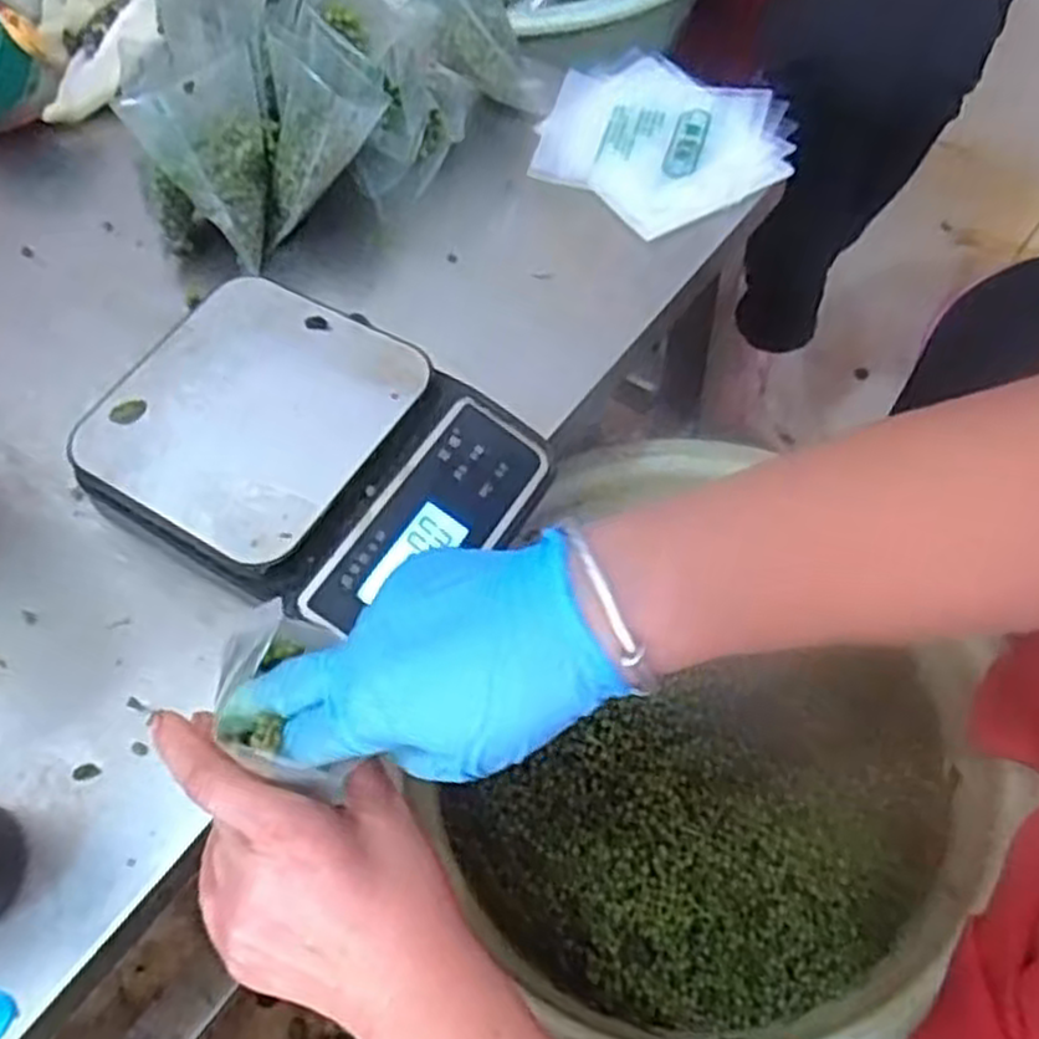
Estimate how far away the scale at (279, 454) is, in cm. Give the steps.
Edge pixels: (162, 338), (499, 546)
True span ≈ 20.4 cm
Apparent span = √((499 - 162)² + (546 - 338)²) = 396 px
Focal length ≈ 920 px
Distance from the camera = focal length · true span / apparent span = 920 · 20.4 / 396 = 47.4 cm
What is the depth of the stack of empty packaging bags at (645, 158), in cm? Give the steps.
Edge pixels: (534, 151), (794, 149)
True span ≈ 17.0 cm
Apparent span = √((794 - 534)² + (151 - 149)²) = 260 px
Distance from the camera = focal length · true span / apparent span = 920 · 17.0 / 260 = 60.2 cm
